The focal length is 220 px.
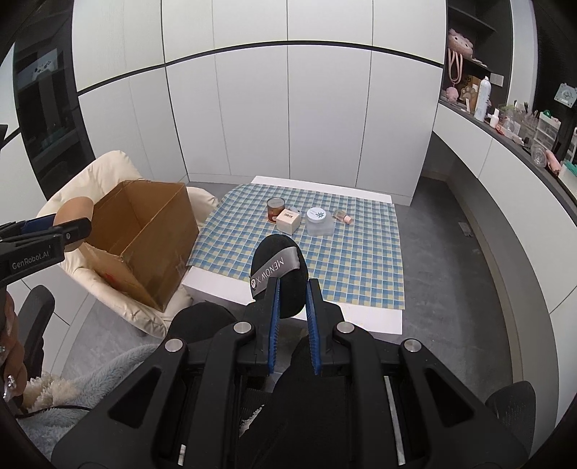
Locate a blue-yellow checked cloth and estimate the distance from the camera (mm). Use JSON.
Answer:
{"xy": [343, 260], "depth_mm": 568}

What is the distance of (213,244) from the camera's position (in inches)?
24.15

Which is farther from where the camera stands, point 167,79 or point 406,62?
point 167,79

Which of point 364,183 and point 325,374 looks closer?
point 325,374

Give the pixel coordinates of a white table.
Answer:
(361, 321)

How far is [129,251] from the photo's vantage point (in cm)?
36.8

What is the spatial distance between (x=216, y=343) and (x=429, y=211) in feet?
5.73

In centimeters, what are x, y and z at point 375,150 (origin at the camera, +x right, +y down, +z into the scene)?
(54.1, -48.9, 127.5)

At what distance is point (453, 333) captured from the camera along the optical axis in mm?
766

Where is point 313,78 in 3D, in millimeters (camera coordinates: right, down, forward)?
(139, -853, 1056)

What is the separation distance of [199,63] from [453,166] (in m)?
2.27

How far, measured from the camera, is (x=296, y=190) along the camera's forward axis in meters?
0.81

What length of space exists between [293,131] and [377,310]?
118.8cm

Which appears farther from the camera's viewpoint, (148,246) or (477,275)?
(477,275)

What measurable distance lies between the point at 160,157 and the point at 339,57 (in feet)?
4.41

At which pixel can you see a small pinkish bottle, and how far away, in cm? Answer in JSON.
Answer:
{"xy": [343, 217], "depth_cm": 69.3}

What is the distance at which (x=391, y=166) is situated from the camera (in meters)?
1.32

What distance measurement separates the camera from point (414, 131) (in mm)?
1115

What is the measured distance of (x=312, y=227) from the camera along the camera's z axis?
0.63 meters

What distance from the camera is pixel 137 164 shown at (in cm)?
115.2
